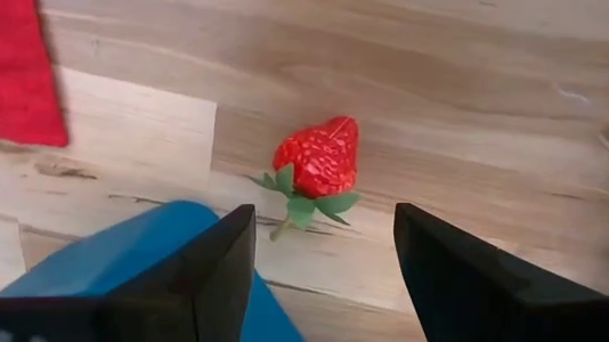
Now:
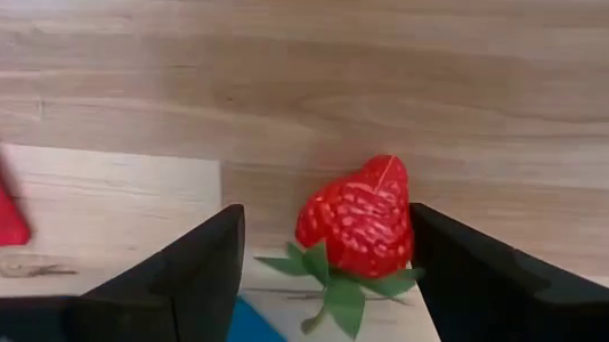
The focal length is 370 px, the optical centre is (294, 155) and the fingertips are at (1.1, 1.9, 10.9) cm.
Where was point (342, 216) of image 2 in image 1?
[304, 149]
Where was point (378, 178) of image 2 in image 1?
[334, 129]
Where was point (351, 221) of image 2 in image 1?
[310, 153]
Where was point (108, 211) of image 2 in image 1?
[130, 130]
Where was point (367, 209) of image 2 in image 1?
[323, 147]
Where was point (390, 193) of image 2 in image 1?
[342, 139]
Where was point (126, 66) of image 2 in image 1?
[162, 23]
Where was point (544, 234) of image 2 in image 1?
[447, 197]
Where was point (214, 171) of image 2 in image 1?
[212, 110]
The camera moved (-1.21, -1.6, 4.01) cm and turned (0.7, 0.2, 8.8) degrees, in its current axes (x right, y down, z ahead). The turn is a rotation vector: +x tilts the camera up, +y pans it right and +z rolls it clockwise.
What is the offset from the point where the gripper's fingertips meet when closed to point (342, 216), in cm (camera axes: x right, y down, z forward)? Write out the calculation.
In image 1: (304, 149)
Lens distortion: small
With the camera's turn undone = (304, 149) rotated by (-0.7, -0.2, -8.8) degrees = (302, 152)
Parallax in y = 152 - 216 = -64 px
Pixels from centre = 152 - 155 = -3 px
Depth = (focal length * move down - pixels from centre * move ahead) / parallax = (370 * (-1.6) - (-3) * 4.01) / (-64) = (-592 - (-12.03)) / (-64) = -579.97 / (-64) = 9.1 cm
Right of the camera = (x - centre x) * depth / focal length = (342 - 294) * 9.1 / 370 = 1.2 cm
Down from the camera = (y - centre y) * depth / focal length = (216 - 155) * 9.1 / 370 = 1.5 cm
From the fingertips = (right, down, depth) - fingertips = (1.2, 1.5, 9.1) - (1.1, 1.9, 10.9) = (0.1, -0.4, -1.8) cm
If I closed now, would that point be between the fingertips? yes
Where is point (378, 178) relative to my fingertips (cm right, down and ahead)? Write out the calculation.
In image 1: (334, 129)
Lens distortion: small
With the camera's turn undone = (334, 129) rotated by (-0.7, -0.2, -8.8) degrees = (329, 128)
Parallax in y = 128 - 178 = -50 px
Pixels from centre = 128 - 155 = -27 px
Depth = (focal length * move down - pixels from centre * move ahead) / parallax = (370 * (-1.6) - (-27) * 4.01) / (-50) = (-592 - (-108.27)) / (-50) = -483.73 / (-50) = 9.7 cm
Right of the camera = (x - centre x) * depth / focal length = (378 - 294) * 9.7 / 370 = 2.2 cm
Down from the camera = (y - centre y) * depth / focal length = (178 - 155) * 9.7 / 370 = 0.6 cm
From the fingertips = (right, down, depth) - fingertips = (2.2, 0.6, 9.7) - (1.1, 1.9, 10.9) = (1.1, -1.3, -1.2) cm
If I closed now, would that point be between the fingertips? maybe
